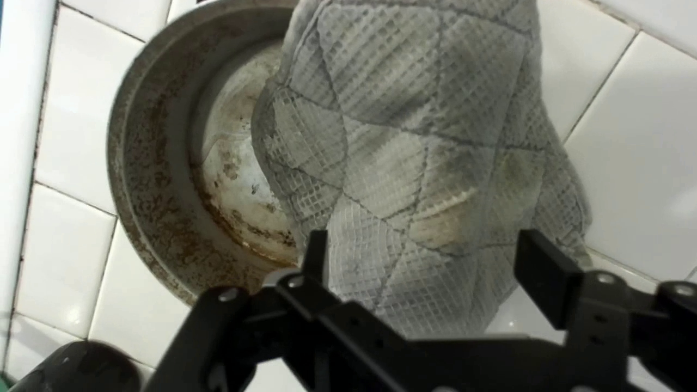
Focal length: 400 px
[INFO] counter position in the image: (76, 130)
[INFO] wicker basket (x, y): Not in the image
